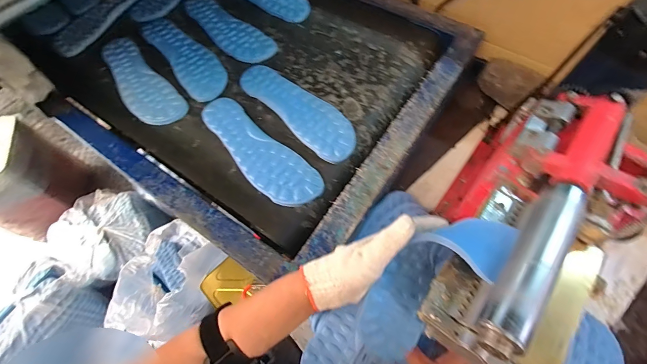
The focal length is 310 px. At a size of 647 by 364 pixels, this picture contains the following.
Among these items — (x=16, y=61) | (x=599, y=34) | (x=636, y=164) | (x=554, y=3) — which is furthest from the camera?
(x=554, y=3)

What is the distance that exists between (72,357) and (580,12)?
144.8 cm

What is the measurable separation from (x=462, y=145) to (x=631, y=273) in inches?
12.69

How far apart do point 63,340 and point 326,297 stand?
3.314ft

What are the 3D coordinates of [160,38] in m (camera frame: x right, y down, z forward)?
(-0.322, -0.285, 0.620)

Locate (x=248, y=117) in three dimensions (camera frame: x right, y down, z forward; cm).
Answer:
(-12.6, -10.9, 52.8)

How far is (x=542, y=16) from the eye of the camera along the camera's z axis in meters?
0.543

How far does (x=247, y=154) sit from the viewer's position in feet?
1.601

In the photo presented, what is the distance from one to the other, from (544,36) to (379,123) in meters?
0.337

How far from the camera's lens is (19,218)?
104.6cm

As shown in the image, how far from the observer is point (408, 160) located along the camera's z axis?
1.848 feet

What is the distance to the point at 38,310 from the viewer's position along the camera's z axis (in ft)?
2.819

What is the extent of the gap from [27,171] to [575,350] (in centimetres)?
140.0

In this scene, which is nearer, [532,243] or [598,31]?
[532,243]

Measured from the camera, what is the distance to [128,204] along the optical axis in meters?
1.002

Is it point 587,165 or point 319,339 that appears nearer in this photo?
point 587,165

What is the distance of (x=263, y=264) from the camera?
415 mm

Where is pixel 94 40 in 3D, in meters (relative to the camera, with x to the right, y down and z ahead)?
(-0.473, -0.292, 0.645)

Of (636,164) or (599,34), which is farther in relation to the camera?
(599,34)

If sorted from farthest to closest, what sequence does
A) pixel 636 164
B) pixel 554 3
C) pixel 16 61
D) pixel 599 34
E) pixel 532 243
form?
pixel 554 3, pixel 16 61, pixel 599 34, pixel 636 164, pixel 532 243

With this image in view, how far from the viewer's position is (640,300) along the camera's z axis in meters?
0.490

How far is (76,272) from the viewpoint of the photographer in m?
0.910

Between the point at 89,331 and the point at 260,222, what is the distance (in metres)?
0.857
